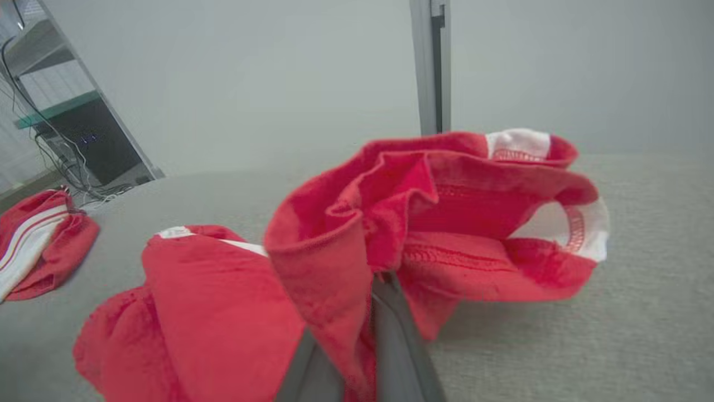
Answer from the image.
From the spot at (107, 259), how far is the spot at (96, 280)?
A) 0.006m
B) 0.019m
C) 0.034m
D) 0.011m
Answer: C
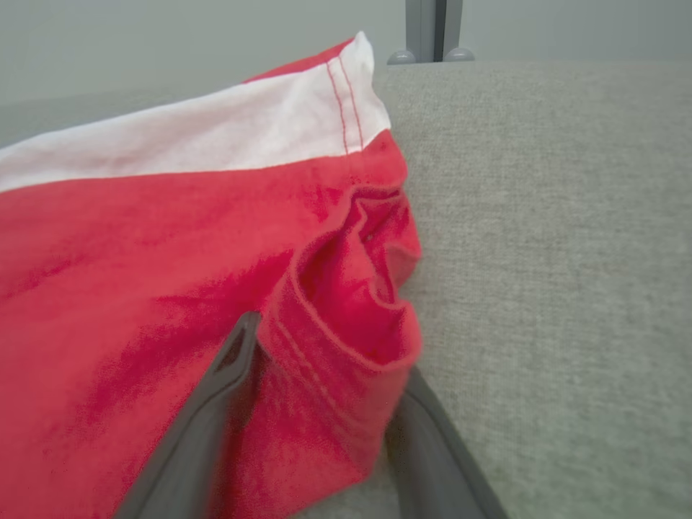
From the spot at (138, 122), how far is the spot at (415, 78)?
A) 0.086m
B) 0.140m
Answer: B
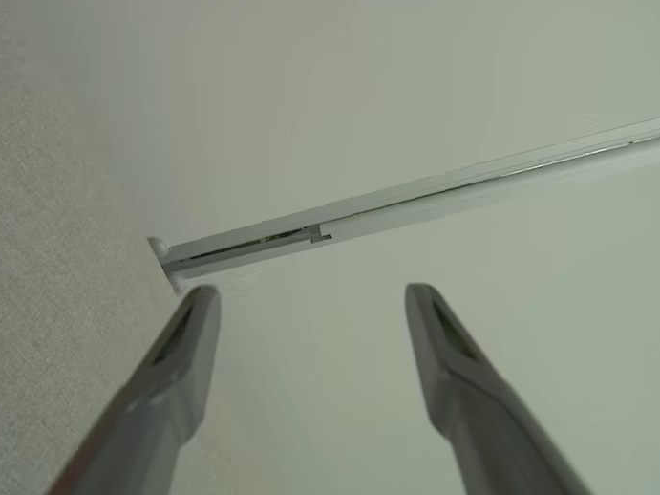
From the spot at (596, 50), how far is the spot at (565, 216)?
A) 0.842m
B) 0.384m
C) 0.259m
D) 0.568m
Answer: C
